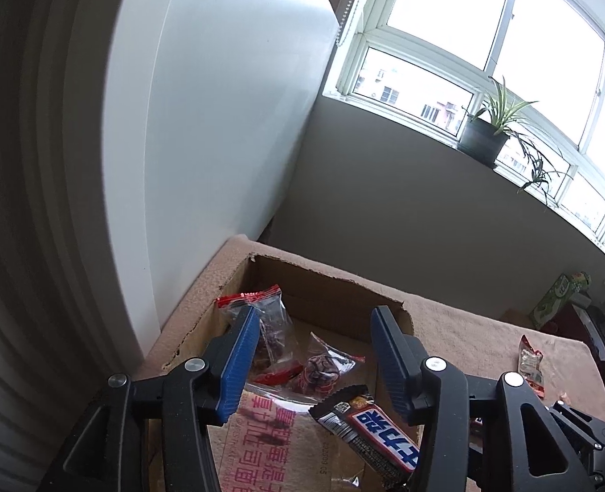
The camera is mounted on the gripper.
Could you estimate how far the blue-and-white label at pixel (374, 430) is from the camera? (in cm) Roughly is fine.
Depth: 13 cm.

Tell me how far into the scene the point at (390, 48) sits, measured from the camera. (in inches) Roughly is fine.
43 in.

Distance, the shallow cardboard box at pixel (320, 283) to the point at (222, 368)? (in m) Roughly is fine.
Around 0.20 m, point to point.

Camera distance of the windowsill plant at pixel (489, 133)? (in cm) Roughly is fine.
Close to 59 cm.

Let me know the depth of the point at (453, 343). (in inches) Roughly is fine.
It's 12 in away.

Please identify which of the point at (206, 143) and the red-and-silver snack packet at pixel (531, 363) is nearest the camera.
Going with the point at (206, 143).

